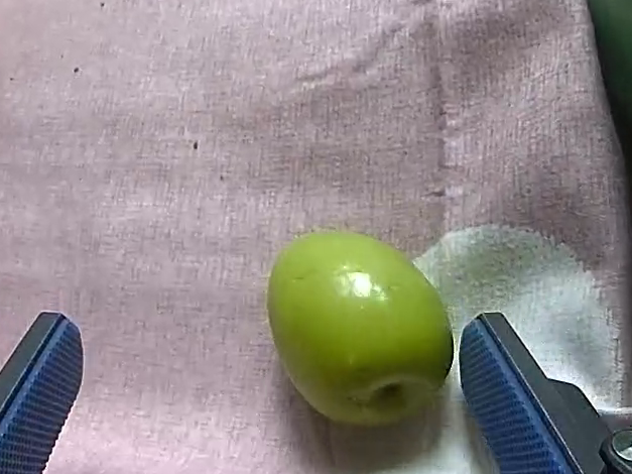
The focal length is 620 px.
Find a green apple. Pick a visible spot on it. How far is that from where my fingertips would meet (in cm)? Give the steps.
Where the fingertips would meet: at (278, 329), depth ~ 12.9 cm
Green apple: at (356, 319), depth ~ 10.7 cm
Ahead = object depth - fingertip depth = 10.7 - 12.9 = -2.2 cm
Right of the fingertips ~ 1.4 cm
Down from the fingertips ~ -0.8 cm
Straight-line distance = sqrt(ahead**2 + right**2 + down**2) = sqrt((-2.2)**2 + 1.4**2 + (-0.8)**2) = 2.7 cm
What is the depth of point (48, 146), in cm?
17.9
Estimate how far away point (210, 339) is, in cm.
14.3
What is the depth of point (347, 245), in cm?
12.1
